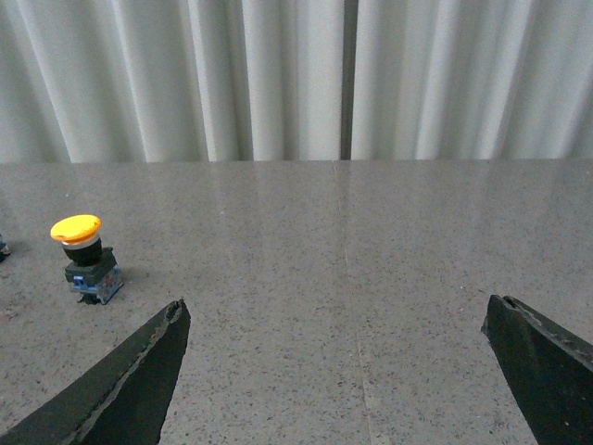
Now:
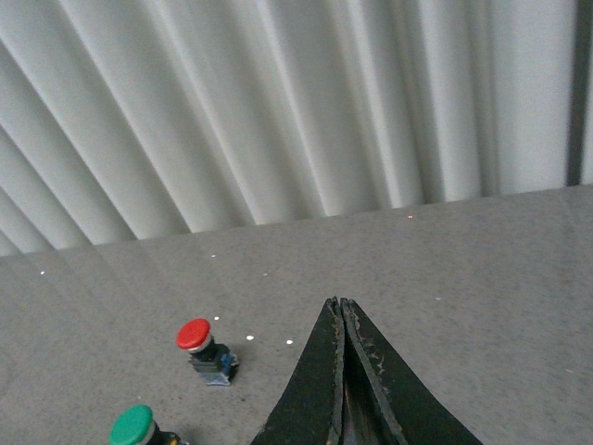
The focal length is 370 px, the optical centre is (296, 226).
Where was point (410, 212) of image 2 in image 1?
[220, 165]
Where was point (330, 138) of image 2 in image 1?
[157, 87]
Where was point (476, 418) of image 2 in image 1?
[222, 275]
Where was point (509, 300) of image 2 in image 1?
[273, 213]
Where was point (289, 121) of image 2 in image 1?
[119, 63]
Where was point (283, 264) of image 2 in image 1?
[88, 189]
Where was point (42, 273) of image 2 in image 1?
out of view
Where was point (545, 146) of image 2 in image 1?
[327, 126]
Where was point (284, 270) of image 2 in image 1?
[89, 193]
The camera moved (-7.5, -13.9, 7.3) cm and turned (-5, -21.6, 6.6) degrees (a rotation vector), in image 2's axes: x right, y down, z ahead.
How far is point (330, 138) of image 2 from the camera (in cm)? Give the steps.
Match in image 1: (157, 87)
Lens distortion: small
With the camera's turn undone = (157, 87) rotated by (5, 21.6, -6.6) degrees = (284, 69)
Disparity in y = 69 - 138 = -69 px
Pixels from centre = 69 - 226 = -157 px
Depth = (focal length × move down - pixels from centre × move ahead) / disparity = (370 × (-13.9) - (-157) × 7.3) / (-69) = (-5143 - (-1146.1)) / (-69) = -3996.9 / (-69) = 57.9 cm
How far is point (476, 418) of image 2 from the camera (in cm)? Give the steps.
Match in image 1: (222, 275)
Lens distortion: small
With the camera's turn undone = (222, 275) rotated by (5, 21.6, -6.6) degrees = (367, 242)
Disparity in y = 242 - 418 = -176 px
Pixels from centre = 242 - 226 = 16 px
Depth = (focal length × move down - pixels from centre × move ahead) / disparity = (370 × (-13.9) - 16 × 7.3) / (-176) = (-5143 - 116.8) / (-176) = -5259.8 / (-176) = 29.9 cm
